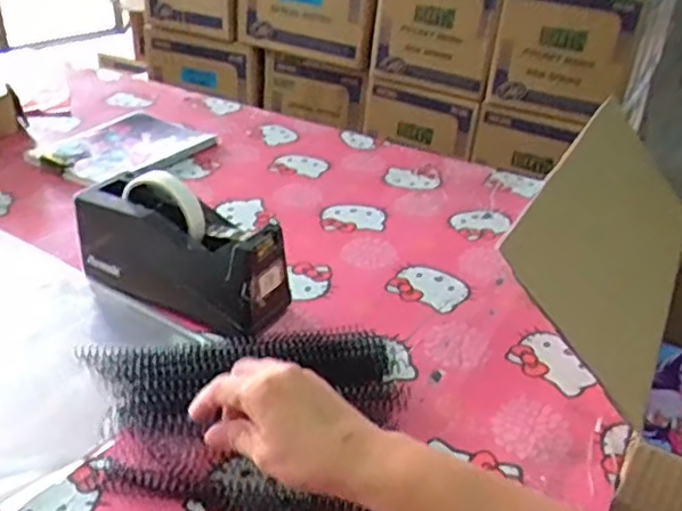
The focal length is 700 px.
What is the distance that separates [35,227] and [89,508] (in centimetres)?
42.4

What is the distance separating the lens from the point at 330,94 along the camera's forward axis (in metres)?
1.97

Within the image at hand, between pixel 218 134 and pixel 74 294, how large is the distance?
45.4 centimetres

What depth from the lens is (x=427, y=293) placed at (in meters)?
0.72

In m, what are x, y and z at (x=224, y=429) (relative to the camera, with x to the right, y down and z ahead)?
(-0.074, 0.111, 0.444)

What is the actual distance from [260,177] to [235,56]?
4.123ft

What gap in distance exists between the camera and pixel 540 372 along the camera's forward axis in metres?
0.62

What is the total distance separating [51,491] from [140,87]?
2.849 feet

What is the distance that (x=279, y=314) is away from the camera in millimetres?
662

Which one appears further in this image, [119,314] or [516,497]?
[119,314]

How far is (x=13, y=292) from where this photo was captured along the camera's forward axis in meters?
0.66

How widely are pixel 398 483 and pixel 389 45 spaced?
5.084ft

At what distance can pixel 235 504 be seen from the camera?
0.47m

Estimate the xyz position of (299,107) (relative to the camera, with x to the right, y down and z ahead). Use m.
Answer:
(-0.122, -0.432, 2.039)

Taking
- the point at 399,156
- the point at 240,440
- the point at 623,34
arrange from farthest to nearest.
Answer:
the point at 623,34 > the point at 399,156 > the point at 240,440

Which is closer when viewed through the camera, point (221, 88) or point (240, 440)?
point (240, 440)

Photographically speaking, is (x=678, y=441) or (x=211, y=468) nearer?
(x=211, y=468)

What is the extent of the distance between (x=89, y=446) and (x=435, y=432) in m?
0.26

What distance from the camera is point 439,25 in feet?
5.44

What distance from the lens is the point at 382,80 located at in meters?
1.83

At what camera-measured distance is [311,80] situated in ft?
6.52

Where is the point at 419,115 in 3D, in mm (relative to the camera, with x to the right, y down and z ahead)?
(202, -360, 1800)

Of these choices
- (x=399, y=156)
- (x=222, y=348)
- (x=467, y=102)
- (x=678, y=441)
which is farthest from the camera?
(x=467, y=102)
